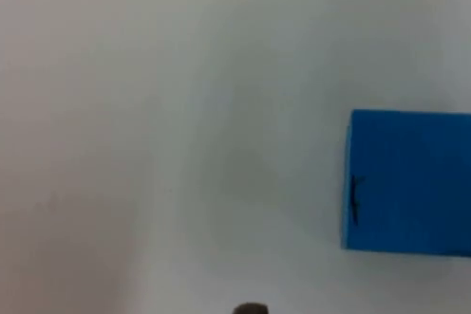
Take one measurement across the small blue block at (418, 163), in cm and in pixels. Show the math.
Real size ≈ 5.2 cm
Edges: (415, 252), (420, 113)
Apparent size = sqrt((420 - 415)^2 + (252 - 113)^2) = 139 px
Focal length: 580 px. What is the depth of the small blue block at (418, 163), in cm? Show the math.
Distance from the camera = focal length * real size / apparent size = 580 * 5.2 / 139 = 21.7 cm
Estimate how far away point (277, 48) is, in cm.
27.5
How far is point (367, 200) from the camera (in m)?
0.215
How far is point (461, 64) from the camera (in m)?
0.262
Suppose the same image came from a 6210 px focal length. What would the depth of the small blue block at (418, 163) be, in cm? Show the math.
Distance from the camera = focal length * real size / apparent size = 6210 * 5.2 / 139 = 232.3 cm
